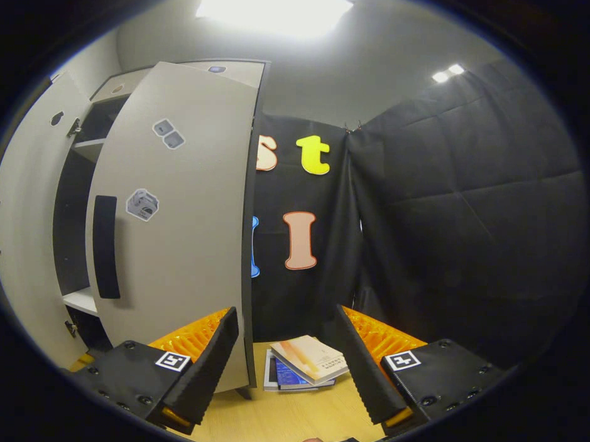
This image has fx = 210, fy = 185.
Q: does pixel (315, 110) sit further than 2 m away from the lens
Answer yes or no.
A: no
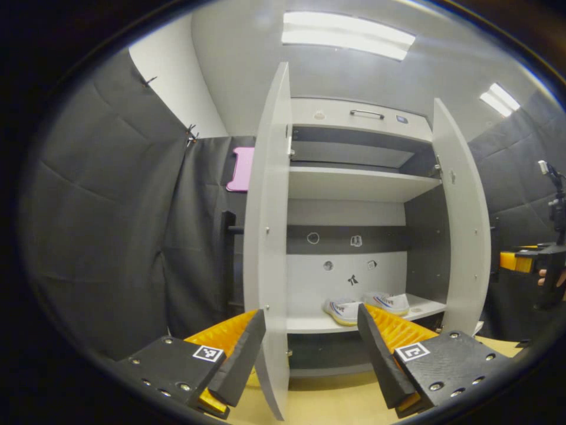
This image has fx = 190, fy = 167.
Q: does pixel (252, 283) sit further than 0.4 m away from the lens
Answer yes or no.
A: no
